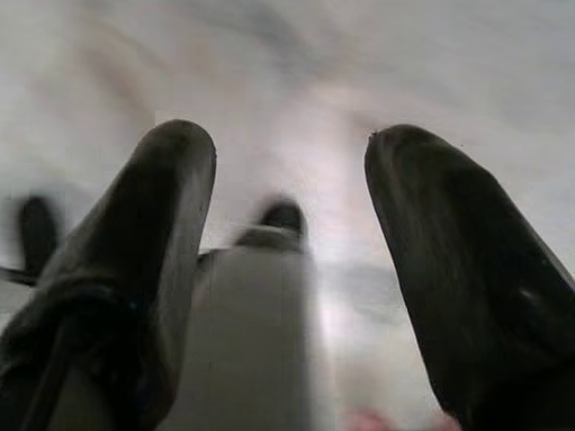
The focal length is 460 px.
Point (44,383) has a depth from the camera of 7 cm.
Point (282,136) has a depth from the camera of 61 cm.
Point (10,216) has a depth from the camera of 60 cm.
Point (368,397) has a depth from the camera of 64 cm.
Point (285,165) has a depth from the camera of 61 cm.
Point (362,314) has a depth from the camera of 63 cm.
